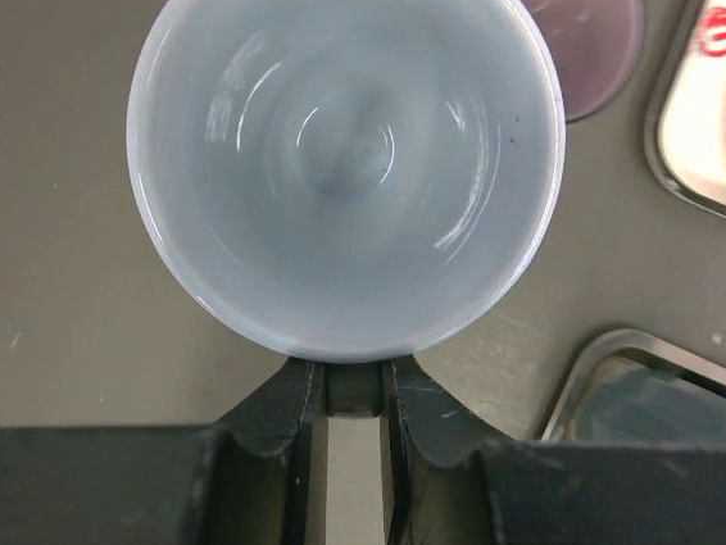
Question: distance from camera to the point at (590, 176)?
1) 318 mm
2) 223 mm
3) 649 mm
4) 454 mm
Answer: 1)

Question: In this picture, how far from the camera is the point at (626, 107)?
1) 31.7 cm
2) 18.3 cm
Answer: 1)

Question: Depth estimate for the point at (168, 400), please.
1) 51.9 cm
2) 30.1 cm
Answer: 2)

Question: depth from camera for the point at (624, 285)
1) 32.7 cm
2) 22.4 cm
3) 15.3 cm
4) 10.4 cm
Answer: 1)

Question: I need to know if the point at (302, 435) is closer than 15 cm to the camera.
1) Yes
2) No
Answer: 1)

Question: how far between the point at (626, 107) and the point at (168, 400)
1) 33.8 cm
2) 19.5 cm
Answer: 1)

